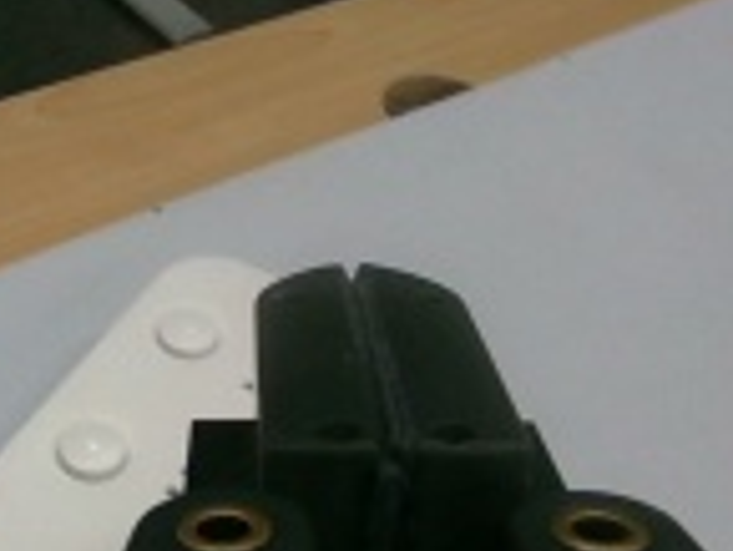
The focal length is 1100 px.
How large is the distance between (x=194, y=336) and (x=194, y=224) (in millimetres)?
91

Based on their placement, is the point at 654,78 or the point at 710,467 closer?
the point at 710,467

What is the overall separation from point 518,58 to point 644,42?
2.05 inches

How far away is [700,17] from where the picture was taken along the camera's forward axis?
51.3cm

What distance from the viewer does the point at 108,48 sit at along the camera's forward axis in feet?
5.316

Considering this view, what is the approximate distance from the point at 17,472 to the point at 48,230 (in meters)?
0.150

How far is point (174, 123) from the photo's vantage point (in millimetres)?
414

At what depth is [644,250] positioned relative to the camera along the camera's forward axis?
1.240 ft

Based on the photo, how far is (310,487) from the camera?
8.2cm

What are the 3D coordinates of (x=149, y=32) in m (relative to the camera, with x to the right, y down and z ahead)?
(-0.328, -0.359, 1.674)

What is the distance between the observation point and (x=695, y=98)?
1.509ft

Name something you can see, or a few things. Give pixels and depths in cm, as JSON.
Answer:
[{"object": "strip", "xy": [58, 482], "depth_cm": 22.0}]

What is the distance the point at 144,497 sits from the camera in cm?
22.1

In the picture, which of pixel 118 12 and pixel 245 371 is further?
pixel 118 12

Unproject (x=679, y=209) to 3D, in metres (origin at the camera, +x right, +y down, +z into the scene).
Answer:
(0.109, -0.022, 0.400)

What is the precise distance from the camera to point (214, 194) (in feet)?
1.166

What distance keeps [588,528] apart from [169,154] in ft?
1.108

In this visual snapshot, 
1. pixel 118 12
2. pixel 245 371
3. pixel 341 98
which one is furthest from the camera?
pixel 118 12
